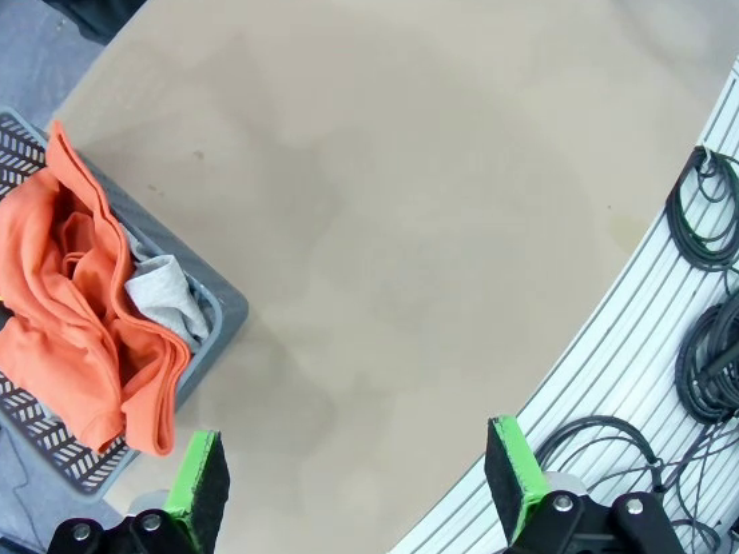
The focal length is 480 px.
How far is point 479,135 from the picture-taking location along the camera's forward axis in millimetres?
455

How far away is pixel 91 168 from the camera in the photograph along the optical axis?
0.430 metres

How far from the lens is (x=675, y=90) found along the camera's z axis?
0.458 meters

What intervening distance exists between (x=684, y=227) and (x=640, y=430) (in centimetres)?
29.9

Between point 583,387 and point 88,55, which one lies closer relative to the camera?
point 583,387

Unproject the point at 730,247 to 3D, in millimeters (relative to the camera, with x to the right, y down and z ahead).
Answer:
(553, -46, 594)

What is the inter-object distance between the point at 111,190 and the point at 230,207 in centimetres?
12.0

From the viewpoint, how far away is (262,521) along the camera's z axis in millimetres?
454

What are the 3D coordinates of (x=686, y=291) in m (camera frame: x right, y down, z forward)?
(0.466, 0.020, 0.604)

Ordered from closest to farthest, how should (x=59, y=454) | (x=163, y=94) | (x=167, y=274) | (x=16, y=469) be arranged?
(x=167, y=274) < (x=59, y=454) < (x=163, y=94) < (x=16, y=469)

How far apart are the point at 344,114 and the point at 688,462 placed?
70.1 centimetres

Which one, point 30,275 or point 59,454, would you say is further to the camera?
point 59,454

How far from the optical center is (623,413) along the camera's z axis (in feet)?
1.980

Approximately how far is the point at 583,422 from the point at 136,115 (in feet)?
2.198

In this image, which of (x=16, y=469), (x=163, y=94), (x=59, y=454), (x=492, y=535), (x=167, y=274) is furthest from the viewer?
(x=16, y=469)

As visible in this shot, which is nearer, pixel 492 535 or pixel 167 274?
pixel 167 274

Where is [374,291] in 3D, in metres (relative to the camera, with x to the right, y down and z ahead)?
(0.005, 0.014, 0.455)

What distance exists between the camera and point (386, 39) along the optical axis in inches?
17.87

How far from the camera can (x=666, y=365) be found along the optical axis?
604mm

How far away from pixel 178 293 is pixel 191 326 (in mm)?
33

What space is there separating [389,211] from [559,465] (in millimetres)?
428

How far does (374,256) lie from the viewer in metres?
0.454

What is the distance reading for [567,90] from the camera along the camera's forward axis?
0.456m
